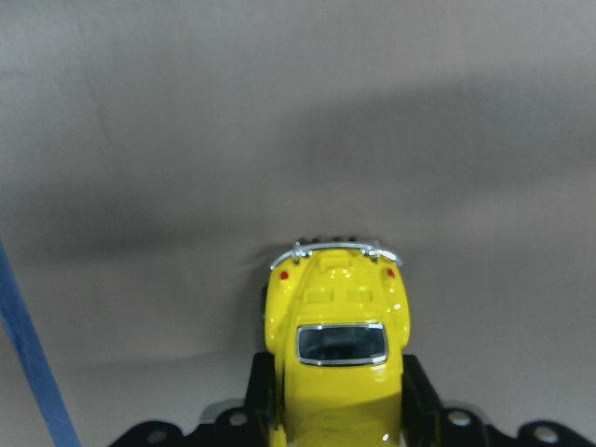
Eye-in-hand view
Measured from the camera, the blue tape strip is 15.7 centimetres away.
